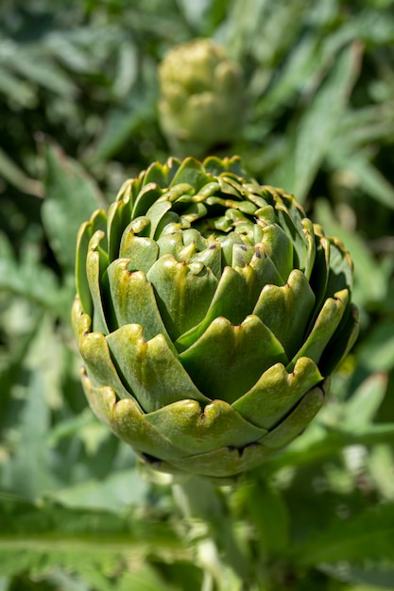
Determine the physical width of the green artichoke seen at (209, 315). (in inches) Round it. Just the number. 4
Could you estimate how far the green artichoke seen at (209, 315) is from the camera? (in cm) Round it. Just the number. 38
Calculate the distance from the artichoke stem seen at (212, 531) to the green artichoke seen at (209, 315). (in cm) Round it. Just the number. 11
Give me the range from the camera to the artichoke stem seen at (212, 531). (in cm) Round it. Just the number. 45
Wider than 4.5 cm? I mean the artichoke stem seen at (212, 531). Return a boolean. false
